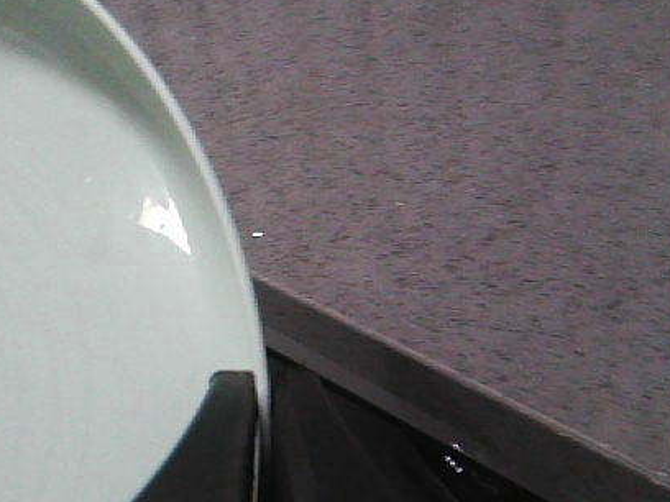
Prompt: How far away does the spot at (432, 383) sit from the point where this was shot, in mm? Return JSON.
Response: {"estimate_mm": 347}

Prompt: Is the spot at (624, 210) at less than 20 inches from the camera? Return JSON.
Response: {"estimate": true}

